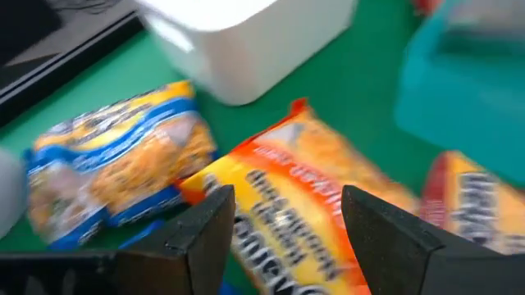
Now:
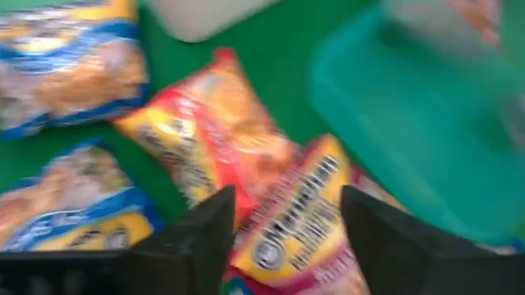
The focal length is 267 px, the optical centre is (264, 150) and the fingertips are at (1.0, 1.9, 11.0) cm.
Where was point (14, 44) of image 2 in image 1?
[72, 145]
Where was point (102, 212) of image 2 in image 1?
out of view
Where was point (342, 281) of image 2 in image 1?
out of view
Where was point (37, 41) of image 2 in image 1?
[95, 136]
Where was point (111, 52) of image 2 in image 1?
[174, 127]
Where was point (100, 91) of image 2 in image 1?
[165, 169]
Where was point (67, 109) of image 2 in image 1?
[127, 199]
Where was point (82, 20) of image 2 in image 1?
[140, 106]
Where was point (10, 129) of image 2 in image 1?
[56, 241]
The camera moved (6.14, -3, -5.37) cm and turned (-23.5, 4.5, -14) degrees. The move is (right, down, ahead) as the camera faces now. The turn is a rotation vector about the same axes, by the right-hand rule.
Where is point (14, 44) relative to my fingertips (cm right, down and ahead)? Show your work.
Same point in image 1: (72, 145)
Lens distortion: small
With the camera's turn undone = (72, 145) rotated by (23.5, -4.5, 14) degrees = (30, -39)
Disparity in y = -39 - 44 = -83 px
Pixels from centre = -39 - 150 = -189 px
Depth = (focal length * move down - pixels from centre * move ahead) / disparity = (267 * (-3) - (-189) * (-5.37)) / (-83) = (-801 - 1014.93) / (-83) = -1815.93 / (-83) = 21.9 cm
Right of the camera ~ -20.8 cm
Down from the camera ~ -8.7 cm
Offset = (right, down, depth) - fingertips = (-20.8, -8.7, 21.9) - (1.0, 1.9, 11.0) = (-21.8, -10.6, 10.9) cm
If I closed now, would that point be between the fingertips? no
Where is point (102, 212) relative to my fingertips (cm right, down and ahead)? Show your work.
Same point in image 1: out of view, so can't triangulate
Estimated depth ~ 21.1 cm
Right of the camera ~ -13.0 cm
Down from the camera ~ 5.0 cm
Offset = (right, down, depth) - fingertips = (-13.0, 5.0, 21.1) - (1.0, 1.9, 11.0) = (-14.0, 3.1, 10.1) cm
If I closed now, would that point be between the fingertips? no
